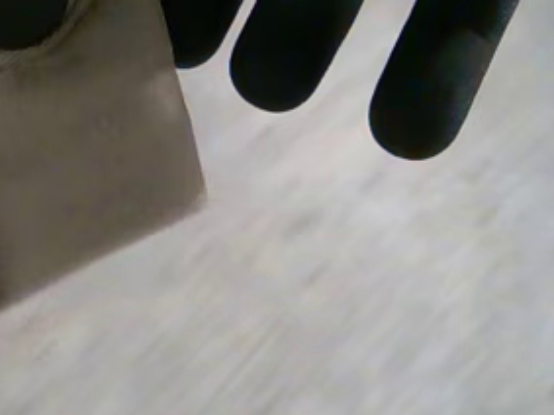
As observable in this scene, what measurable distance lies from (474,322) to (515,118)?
0.247 m

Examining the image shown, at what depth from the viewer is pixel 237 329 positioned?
1.883 ft

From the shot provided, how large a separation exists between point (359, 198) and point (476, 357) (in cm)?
15.7

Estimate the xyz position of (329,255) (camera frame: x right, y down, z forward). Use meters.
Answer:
(0.041, 0.038, 0.642)

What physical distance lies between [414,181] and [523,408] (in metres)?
0.206

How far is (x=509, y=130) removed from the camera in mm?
802

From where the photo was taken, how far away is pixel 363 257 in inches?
25.83

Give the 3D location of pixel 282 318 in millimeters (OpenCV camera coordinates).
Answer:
(3, 82, 596)

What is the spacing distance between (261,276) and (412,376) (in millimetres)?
138

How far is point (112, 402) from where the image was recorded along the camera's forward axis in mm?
510

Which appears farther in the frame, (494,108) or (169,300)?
(494,108)

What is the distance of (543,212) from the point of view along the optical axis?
2.519 ft

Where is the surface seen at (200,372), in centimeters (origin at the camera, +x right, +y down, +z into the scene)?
(-5.4, 11.4, 54.6)

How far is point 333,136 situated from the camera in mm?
705

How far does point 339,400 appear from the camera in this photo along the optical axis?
585 millimetres

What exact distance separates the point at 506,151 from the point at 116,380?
1.498 feet

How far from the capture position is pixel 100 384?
51.2 centimetres

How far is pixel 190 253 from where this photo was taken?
0.587m

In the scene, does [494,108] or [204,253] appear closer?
[204,253]

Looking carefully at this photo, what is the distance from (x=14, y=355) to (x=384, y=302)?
29.6cm
